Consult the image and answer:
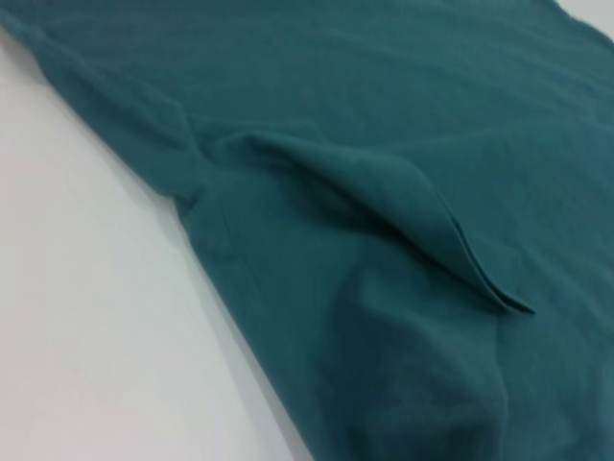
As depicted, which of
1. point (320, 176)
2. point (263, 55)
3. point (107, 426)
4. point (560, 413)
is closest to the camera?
point (107, 426)

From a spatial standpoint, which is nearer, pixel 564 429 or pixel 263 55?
pixel 564 429

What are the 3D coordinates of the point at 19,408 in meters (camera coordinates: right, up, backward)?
(-0.096, -0.060, -0.203)

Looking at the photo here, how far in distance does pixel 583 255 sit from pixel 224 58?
9.98 inches

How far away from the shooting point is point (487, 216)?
0.332m

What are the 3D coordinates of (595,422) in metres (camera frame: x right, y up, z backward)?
(0.123, -0.079, -0.247)

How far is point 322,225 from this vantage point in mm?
293

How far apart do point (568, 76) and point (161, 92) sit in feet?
1.102

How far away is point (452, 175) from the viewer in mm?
354

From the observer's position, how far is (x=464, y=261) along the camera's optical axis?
0.279 m

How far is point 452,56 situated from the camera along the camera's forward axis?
469mm

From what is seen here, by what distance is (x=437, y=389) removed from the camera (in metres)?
0.229

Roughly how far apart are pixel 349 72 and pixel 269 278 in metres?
0.210

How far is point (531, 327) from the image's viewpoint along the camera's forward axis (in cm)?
27.8

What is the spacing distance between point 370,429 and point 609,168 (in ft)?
0.914

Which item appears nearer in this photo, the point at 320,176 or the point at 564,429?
the point at 564,429

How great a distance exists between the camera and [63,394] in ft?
0.688

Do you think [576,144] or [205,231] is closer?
[205,231]

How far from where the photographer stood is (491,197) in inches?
13.63

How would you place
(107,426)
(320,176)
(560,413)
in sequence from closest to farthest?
(107,426) < (560,413) < (320,176)

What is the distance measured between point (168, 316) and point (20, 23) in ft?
0.786

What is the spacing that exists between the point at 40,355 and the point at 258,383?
81 mm

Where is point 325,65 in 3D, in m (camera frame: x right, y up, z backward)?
(0.018, 0.120, -0.416)
